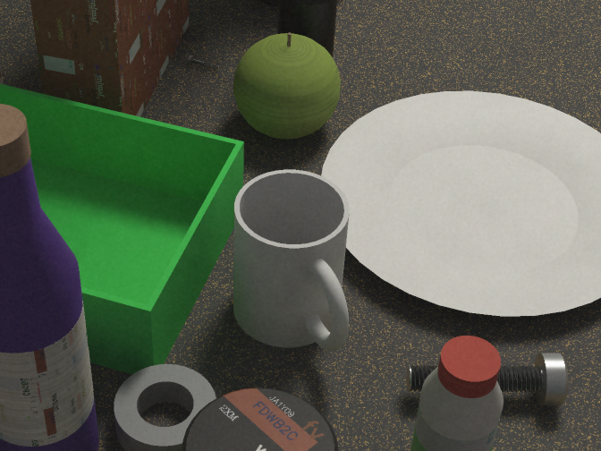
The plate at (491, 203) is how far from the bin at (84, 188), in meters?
0.28 m.

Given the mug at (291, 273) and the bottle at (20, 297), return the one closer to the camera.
The bottle.

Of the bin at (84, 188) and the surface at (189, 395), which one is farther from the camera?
The bin at (84, 188).

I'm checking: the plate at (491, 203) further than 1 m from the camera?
No.

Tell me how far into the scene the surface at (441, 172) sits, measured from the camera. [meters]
0.86 m.

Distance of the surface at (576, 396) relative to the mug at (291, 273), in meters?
0.19 m.

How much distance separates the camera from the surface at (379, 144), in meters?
0.86 m.

